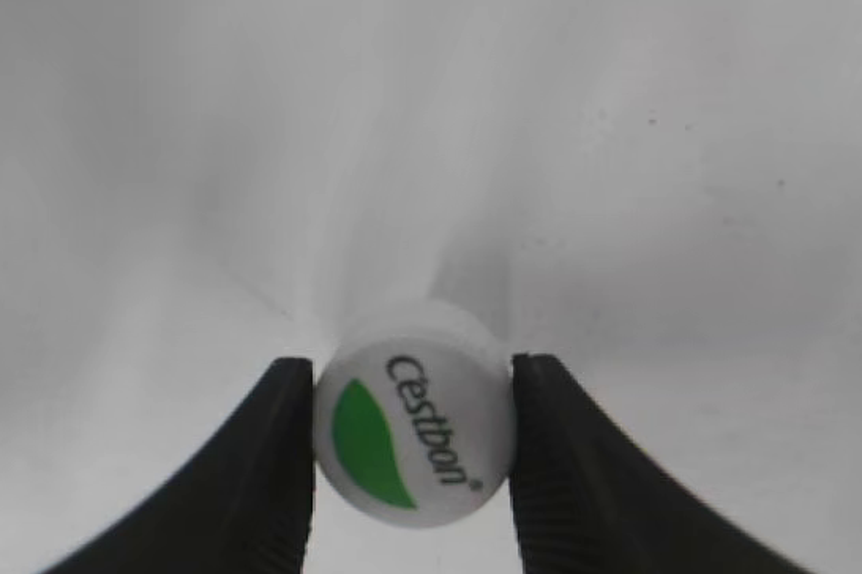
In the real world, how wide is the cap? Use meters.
0.028 m

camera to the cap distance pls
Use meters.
0.108 m

